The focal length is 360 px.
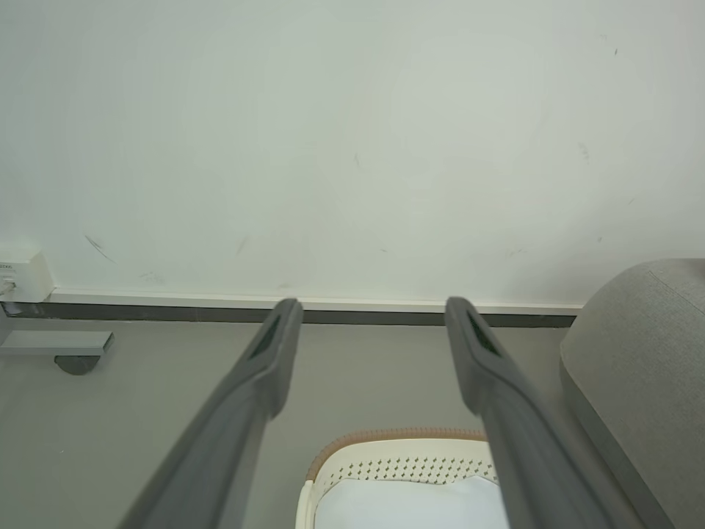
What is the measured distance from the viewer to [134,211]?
0.661 metres

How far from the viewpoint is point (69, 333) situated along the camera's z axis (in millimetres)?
629

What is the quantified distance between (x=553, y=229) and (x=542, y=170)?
0.479 ft

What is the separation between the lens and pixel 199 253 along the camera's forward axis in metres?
0.719

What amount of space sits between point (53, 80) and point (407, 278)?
69.7cm

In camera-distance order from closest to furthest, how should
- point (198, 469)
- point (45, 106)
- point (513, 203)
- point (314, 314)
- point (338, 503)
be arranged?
point (198, 469)
point (338, 503)
point (45, 106)
point (513, 203)
point (314, 314)

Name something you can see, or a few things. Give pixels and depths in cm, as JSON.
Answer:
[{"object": "seat", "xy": [687, 382], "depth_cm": 42.2}]

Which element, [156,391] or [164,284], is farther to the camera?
[164,284]

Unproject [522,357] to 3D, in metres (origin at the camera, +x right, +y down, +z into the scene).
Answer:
(0.394, 0.216, 0.805)

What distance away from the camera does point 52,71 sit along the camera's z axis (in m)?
0.537

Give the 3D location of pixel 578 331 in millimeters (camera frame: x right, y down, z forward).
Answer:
(405, 120, 618)

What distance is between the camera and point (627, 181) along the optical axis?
28.13 inches

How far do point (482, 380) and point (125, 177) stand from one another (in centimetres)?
71.3

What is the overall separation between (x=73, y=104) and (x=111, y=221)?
0.199m

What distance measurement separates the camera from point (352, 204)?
0.691 m

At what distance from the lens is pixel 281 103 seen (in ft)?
1.933

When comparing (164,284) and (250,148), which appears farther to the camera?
(164,284)

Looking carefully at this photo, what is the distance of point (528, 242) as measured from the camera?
2.537ft
